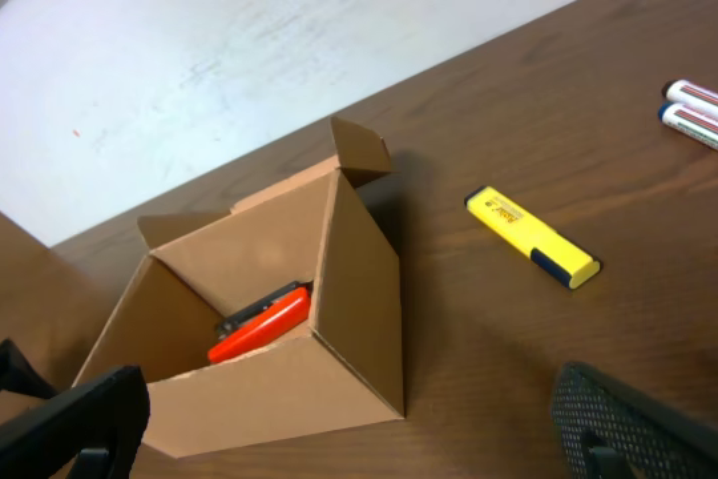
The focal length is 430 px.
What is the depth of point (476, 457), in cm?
21.9
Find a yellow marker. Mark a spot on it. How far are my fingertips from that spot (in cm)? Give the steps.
Where the fingertips would meet: pixel (343, 396), depth ≈ 9.5 cm
Yellow marker: pixel (568, 264), depth ≈ 25.0 cm
Forward = object depth − fingertip depth = 25.0 − 9.5 = 15.5 cm
Right of the fingertips ≈ 13.0 cm
Down from the fingertips ≈ -2.0 cm
Distance = √(forward² + right² + down²) = √(15.5² + 13.0² + (-2.0)²) = 20.3 cm
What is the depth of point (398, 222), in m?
0.384
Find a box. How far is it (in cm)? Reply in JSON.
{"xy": [314, 385], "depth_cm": 23.1}
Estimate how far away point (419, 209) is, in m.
0.382
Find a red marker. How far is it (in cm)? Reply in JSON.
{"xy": [285, 314], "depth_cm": 34.7}
